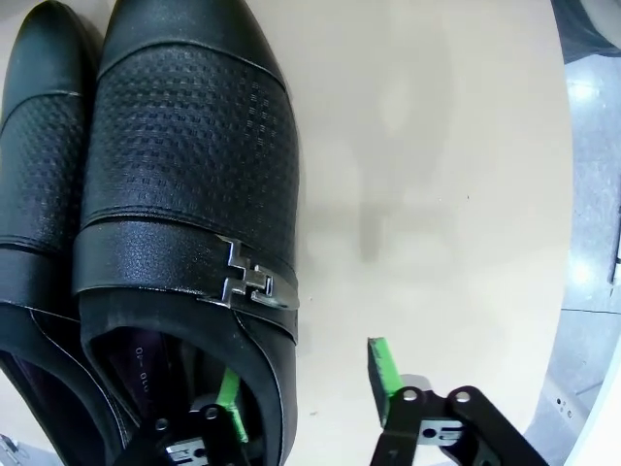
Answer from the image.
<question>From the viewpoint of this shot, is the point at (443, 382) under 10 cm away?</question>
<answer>no</answer>
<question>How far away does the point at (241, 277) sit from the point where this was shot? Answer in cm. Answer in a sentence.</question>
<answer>The distance between the lens and the point at (241, 277) is 11.1 cm.</answer>
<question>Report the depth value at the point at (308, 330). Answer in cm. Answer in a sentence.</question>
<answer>The camera is separated from the point at (308, 330) by 20.2 cm.</answer>
